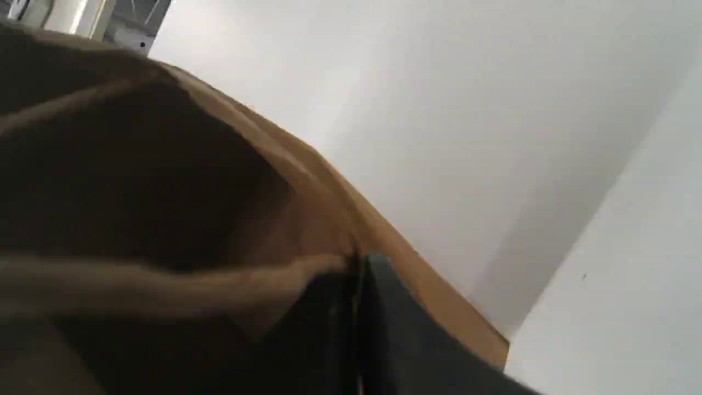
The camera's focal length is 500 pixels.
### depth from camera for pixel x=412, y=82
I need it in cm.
44

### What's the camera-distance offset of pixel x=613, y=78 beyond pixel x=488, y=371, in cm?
25

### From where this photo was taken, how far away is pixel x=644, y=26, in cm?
31

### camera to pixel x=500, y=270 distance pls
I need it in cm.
35

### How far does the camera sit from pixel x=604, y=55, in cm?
33

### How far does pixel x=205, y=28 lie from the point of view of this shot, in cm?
75

